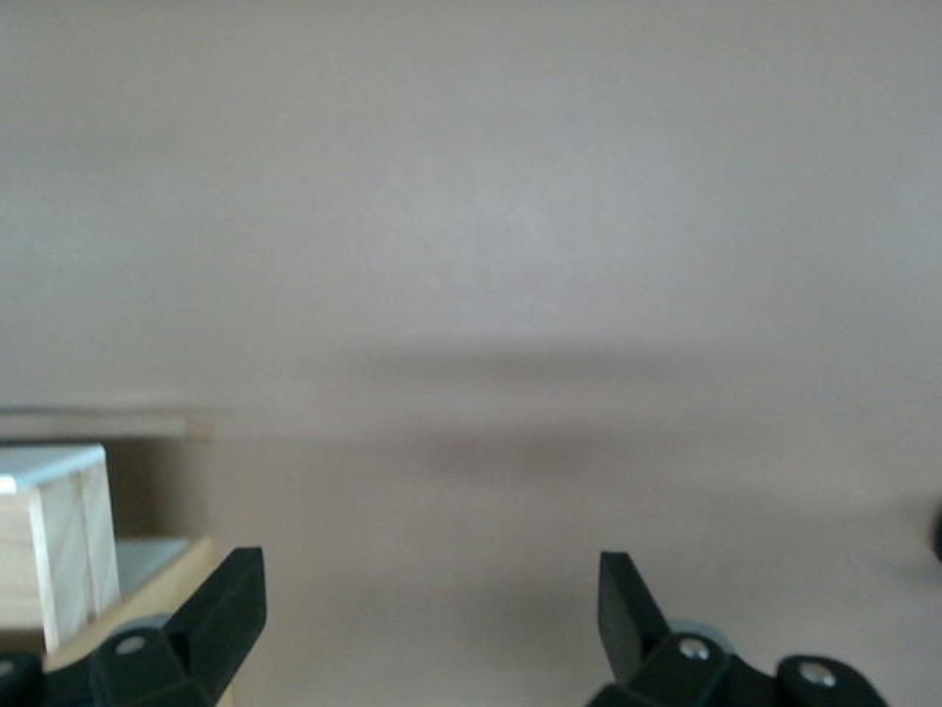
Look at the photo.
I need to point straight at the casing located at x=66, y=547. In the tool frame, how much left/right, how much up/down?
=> left by 28.3 cm, down by 10.7 cm
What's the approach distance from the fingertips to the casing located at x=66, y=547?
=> about 23.7 cm
